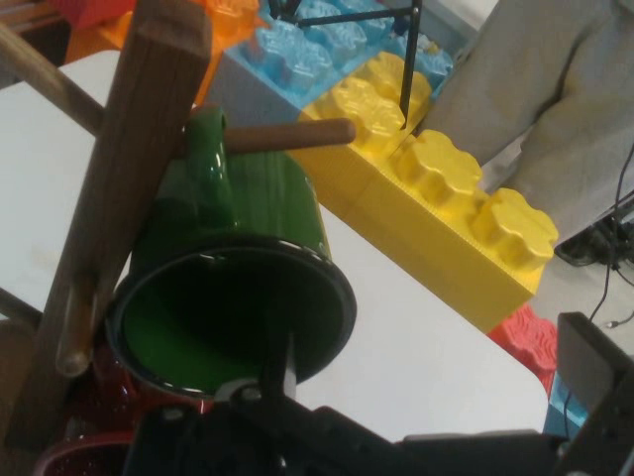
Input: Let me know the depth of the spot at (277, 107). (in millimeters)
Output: 913 millimeters
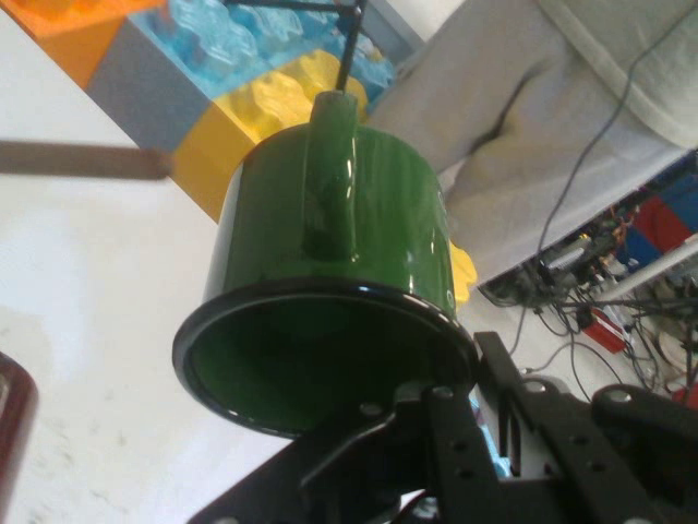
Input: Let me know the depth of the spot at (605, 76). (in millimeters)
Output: 812 millimeters
